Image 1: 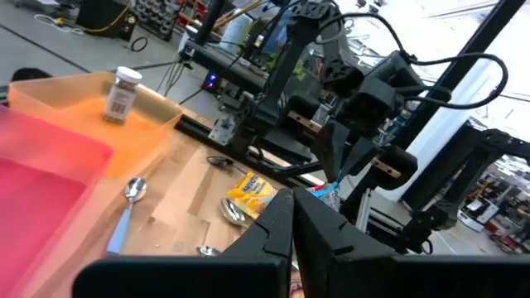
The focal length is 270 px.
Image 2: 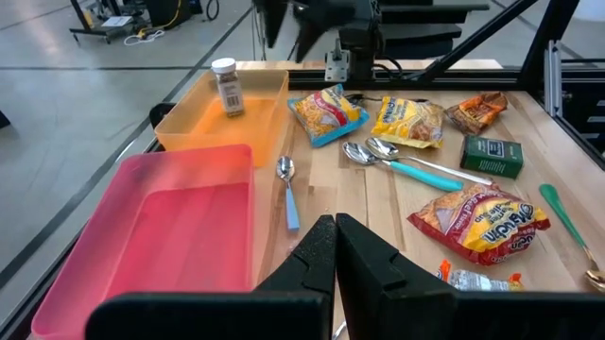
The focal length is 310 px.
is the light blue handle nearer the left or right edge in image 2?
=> right
